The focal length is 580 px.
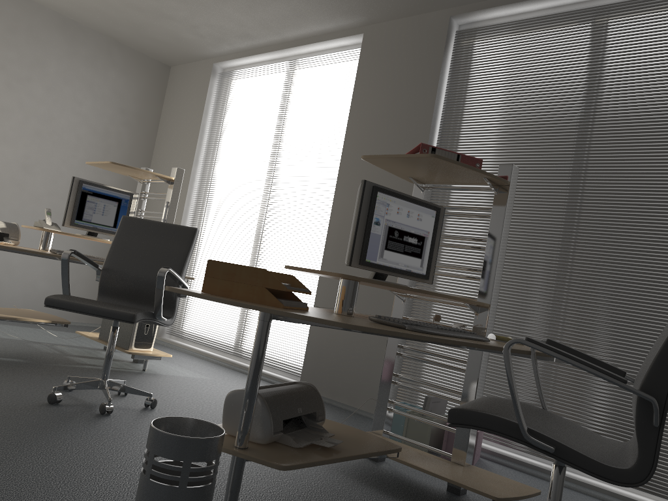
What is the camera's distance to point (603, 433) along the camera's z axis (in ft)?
10.3

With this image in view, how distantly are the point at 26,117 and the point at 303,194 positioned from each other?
276 cm

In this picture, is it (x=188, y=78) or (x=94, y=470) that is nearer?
(x=94, y=470)

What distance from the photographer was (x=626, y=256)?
3.23m

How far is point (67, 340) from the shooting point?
497 centimetres

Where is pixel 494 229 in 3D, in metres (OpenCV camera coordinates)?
(0.77, -0.10, 2.75)

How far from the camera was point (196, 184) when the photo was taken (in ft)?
19.6

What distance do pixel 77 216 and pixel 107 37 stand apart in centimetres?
262

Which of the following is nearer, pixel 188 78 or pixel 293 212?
pixel 293 212

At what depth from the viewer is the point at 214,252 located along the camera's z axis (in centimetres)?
559

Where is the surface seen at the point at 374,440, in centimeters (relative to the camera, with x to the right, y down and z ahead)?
(16, 73, 223)

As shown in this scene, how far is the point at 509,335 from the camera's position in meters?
3.58

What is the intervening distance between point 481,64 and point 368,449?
116 inches

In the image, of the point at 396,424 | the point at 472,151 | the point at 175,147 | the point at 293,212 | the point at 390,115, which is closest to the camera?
the point at 396,424

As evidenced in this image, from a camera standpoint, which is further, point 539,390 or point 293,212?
point 293,212

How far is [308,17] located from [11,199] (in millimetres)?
3231

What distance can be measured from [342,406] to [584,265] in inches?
75.5

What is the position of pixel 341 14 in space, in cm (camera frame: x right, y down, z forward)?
(6, -188, 459)

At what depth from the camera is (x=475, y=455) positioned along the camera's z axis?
3222mm

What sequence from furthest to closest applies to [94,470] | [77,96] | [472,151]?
[77,96], [472,151], [94,470]

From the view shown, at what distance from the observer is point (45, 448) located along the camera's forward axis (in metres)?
2.30

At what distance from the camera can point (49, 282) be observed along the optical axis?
5761 mm

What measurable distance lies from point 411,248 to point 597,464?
4.24 ft
